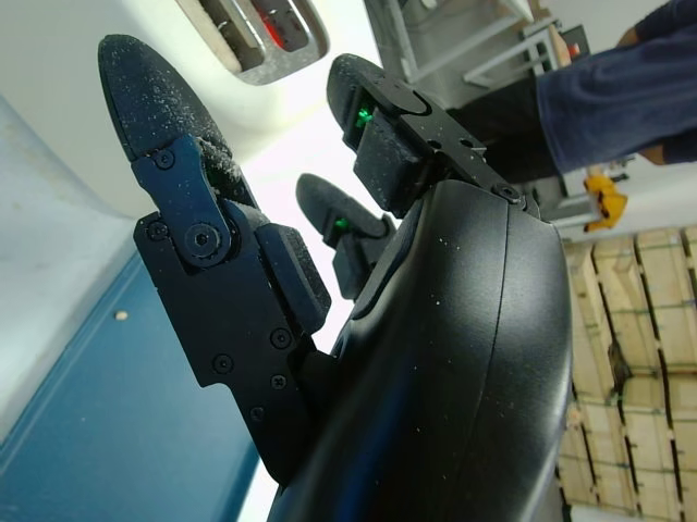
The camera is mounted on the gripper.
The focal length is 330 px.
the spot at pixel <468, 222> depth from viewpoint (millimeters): 71
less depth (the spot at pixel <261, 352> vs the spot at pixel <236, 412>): spot at pixel <261, 352>
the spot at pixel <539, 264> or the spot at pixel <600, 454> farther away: spot at pixel <600, 454>
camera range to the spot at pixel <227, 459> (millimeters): 254
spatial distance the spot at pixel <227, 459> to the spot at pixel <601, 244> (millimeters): 2846
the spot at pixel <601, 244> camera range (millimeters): 2301
